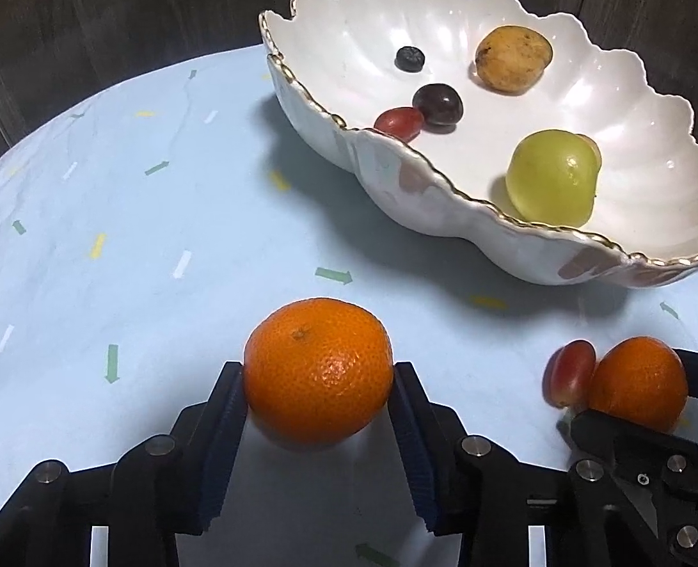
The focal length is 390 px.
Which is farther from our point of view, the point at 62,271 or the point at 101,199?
the point at 101,199

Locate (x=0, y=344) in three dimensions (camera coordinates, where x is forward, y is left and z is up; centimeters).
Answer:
(12.4, 15.7, -3.0)

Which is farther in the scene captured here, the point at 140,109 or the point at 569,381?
the point at 140,109

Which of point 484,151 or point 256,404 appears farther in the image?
point 484,151

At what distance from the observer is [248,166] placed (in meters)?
0.198

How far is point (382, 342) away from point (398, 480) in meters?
0.051

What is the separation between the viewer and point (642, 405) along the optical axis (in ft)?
0.338

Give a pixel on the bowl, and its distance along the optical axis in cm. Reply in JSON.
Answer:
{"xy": [387, 196], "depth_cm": 12.7}

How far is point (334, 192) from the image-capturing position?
0.627 feet

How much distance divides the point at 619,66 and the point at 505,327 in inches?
9.73

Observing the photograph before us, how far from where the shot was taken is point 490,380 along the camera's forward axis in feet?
0.472

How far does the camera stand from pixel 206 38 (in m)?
0.381

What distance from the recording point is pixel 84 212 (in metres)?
0.171

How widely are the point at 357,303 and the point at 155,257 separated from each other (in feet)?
0.302

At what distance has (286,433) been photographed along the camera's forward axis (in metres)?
0.104

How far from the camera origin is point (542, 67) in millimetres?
240

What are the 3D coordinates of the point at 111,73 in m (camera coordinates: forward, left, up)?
(0.295, 0.231, 0.208)

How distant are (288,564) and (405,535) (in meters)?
0.040
